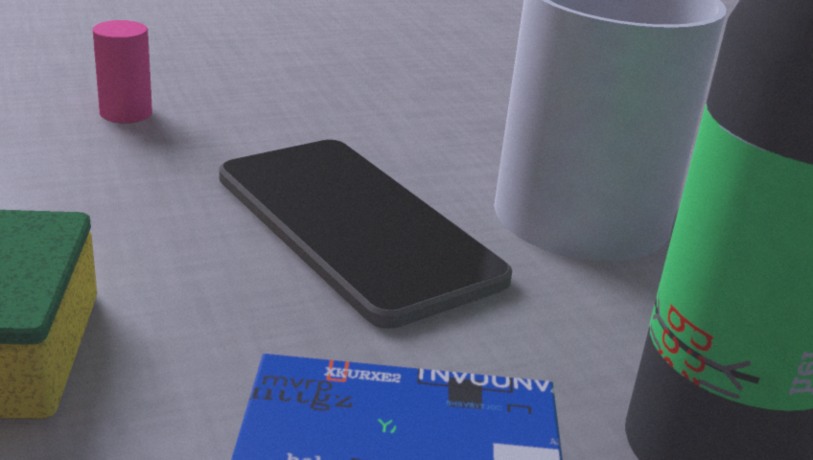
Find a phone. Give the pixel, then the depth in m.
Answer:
(364, 232), 0.403 m

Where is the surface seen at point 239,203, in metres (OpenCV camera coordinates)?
(-0.074, -0.012, 0.433)

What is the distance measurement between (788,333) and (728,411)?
3.1 cm

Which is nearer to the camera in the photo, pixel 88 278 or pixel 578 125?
pixel 88 278

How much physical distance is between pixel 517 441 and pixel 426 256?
18.0 cm

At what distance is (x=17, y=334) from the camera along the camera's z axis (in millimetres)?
285

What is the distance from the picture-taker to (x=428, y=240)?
0.402 metres

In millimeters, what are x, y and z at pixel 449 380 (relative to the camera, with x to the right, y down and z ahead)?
(10, 36, 232)

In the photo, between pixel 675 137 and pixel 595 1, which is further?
pixel 595 1

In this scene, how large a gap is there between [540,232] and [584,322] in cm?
5.6

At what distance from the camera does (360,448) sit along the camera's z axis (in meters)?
0.210

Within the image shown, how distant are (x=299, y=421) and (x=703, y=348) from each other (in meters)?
0.124

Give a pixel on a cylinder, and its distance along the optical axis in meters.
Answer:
(123,71), 0.480 meters

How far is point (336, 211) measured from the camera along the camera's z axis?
417mm

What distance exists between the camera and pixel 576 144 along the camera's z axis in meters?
0.391

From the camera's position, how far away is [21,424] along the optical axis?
0.988ft

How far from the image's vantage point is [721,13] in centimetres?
38.5

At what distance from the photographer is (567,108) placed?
1.270ft
